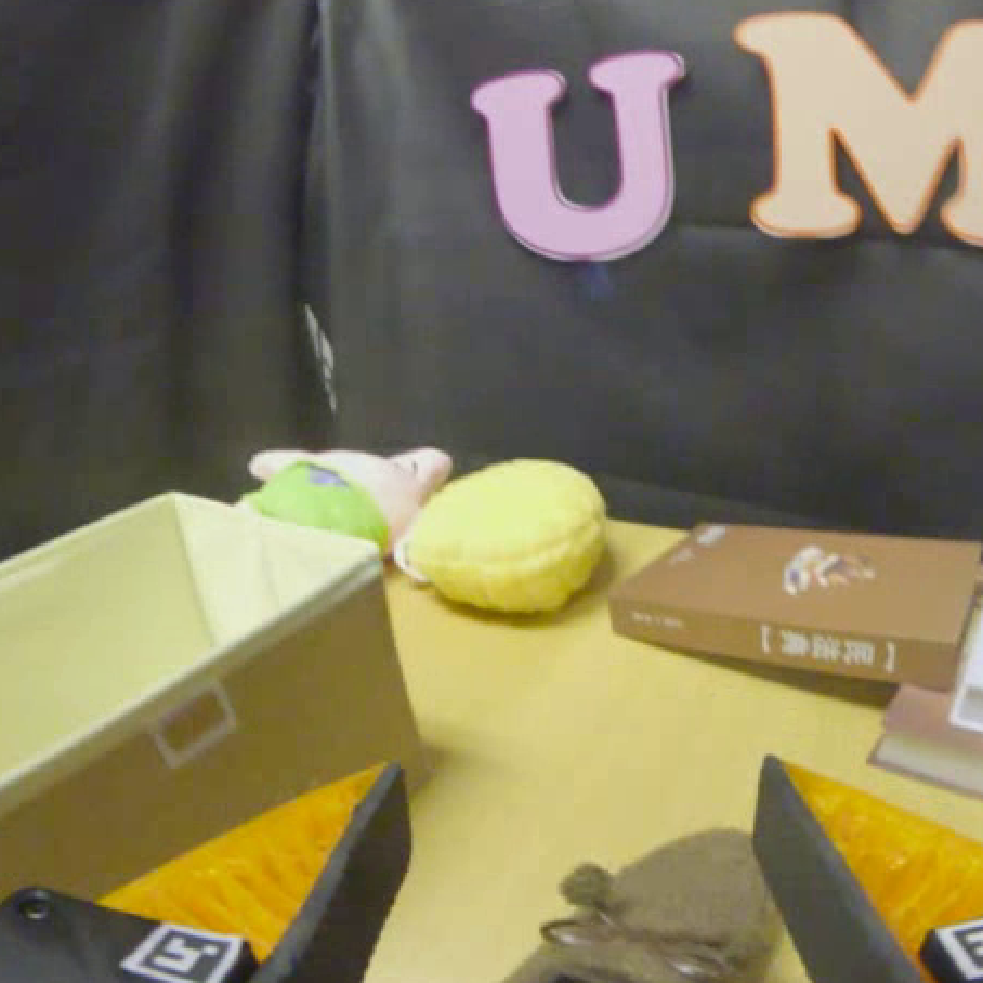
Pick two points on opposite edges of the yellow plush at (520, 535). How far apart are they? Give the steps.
True size: about 16.2 cm
Edge pixels: (408, 535), (605, 535)
Size in the image = 605 - 408 = 197 px
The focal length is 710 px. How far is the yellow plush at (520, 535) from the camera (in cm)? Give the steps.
Depth = focal length * true size / size in the image = 710 * 16.2 / 197 = 58.4 cm
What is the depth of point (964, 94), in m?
0.55
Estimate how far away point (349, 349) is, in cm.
101.5
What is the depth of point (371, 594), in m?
0.34
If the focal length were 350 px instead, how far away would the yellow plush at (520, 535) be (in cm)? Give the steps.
Depth = focal length * true size / size in the image = 350 * 16.2 / 197 = 28.8 cm
